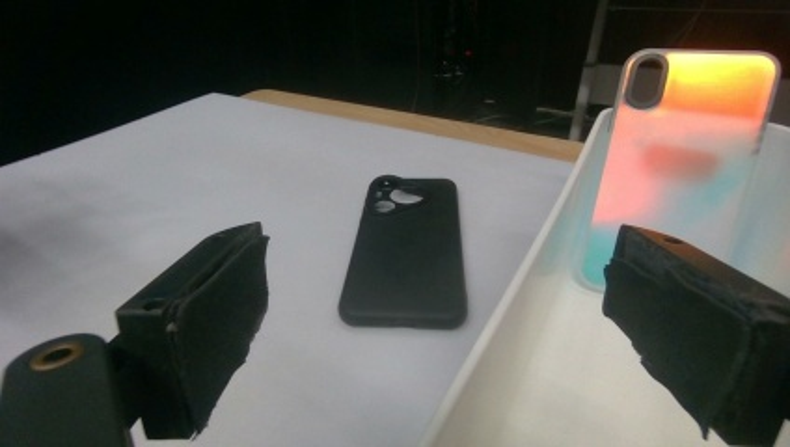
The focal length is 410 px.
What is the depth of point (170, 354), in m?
0.062
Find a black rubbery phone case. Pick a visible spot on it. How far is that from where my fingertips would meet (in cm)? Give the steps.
Where the fingertips would meet: at (426, 246), depth: about 11.2 cm
Black rubbery phone case: at (405, 287), depth: about 25.3 cm
Ahead = object depth - fingertip depth = 25.3 - 11.2 = 14.1 cm
Right of the fingertips: about -0.2 cm
Down from the fingertips: about 3.4 cm
Distance = sqrt(ahead^2 + right^2 + down^2) = sqrt(14.1^2 + (-0.2)^2 + 3.4^2) = 14.5 cm
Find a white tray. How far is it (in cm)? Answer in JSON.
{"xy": [556, 386], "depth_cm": 20.1}
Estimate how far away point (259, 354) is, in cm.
23.0
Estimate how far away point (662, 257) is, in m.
0.080
